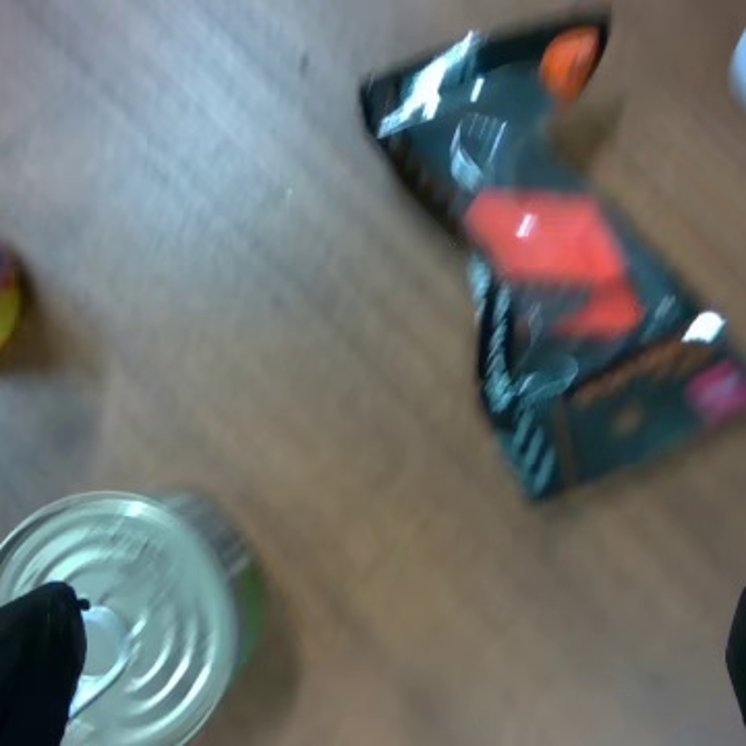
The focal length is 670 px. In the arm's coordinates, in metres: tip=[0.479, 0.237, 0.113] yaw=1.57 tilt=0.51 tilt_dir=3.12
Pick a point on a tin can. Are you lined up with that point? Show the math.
Tin can: at (152, 558)
Spot straight below the gripper: (402, 510)
Error right in the picture ≈ -0.069 m
Error up in the picture ≈ -0.009 m
Picture right, in the arm's axes = (cos(yaw), sin(yaw)) = (cos(1.57), sin(1.57)) = (0.001, 1.000)
Picture up, in the arm's axes = (-sin(yaw), cos(yaw)) = (-1.000, 0.001)
Move = error right × picture right + error up × picture up = -0.069 × (0.001, 1.000) + (-0.009) × (-1.000, 0.001) = (0.009, -0.069) m
Target = tip + move = (0.479, 0.237) + (0.009, -0.069) = (0.488, 0.168) m
Length of the move = √(0.009² + (-0.069)²) = 0.070 m
Lined up (within 0.02 m)? 0.070 ≥ 0.02, so no
